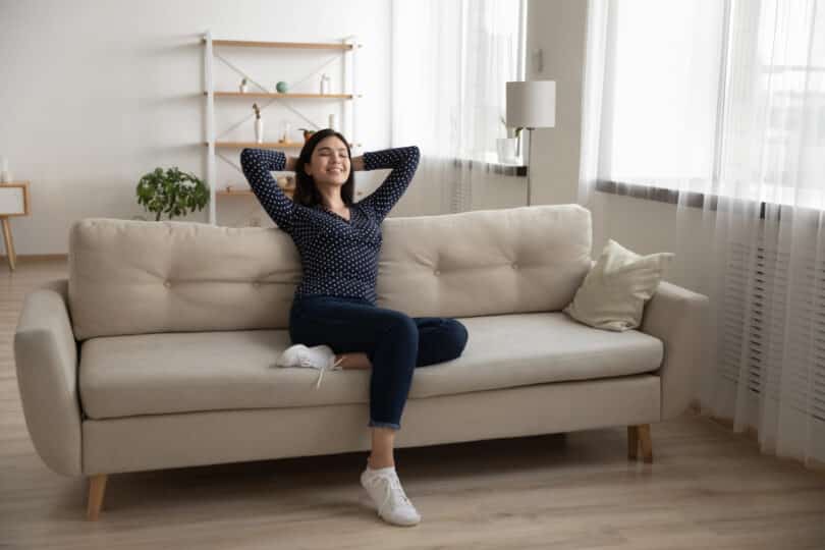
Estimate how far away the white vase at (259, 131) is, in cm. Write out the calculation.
Endpoints: (258, 118), (259, 143)
Real size ≈ 20.1 cm
Size in the image = √((259 - 258)² + (143 - 118)²) = 25 px
Focal length ≈ 920 px
Distance from the camera = focal length × real size / size in the image = 920 × 20.1 / 25 = 739.7 cm
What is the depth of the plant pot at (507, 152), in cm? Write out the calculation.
Endpoints: (507, 137), (507, 164)
Real size ≈ 16.7 cm
Size in the image = 164 - 137 = 27 px
Distance from the camera = focal length × real size / size in the image = 920 × 16.7 / 27 = 569.0 cm
